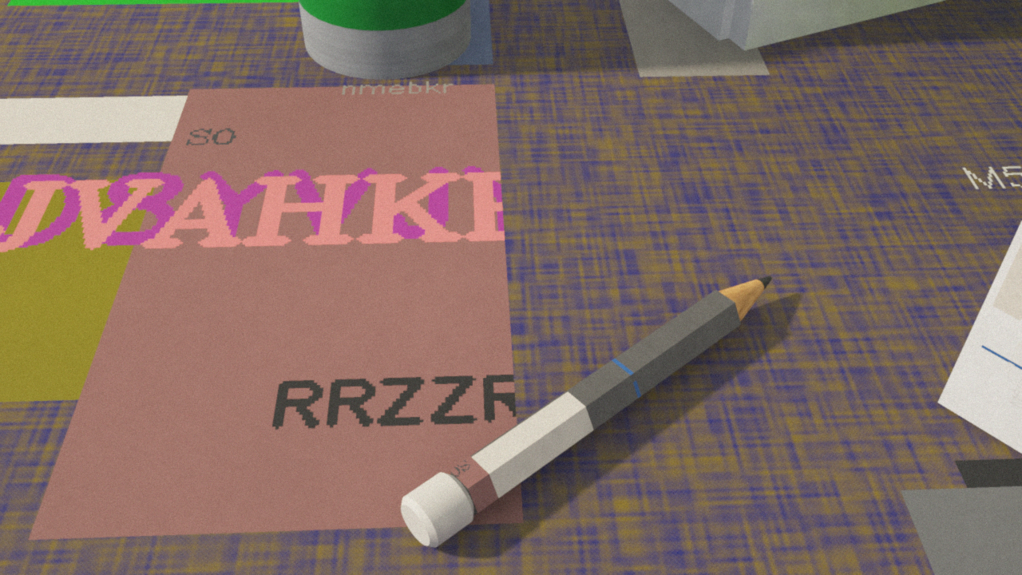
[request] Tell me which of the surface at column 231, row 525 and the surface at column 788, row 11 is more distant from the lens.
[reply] the surface at column 788, row 11
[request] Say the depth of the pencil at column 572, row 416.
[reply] 17.6 cm
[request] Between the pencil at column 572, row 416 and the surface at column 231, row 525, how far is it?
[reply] 6.2 cm
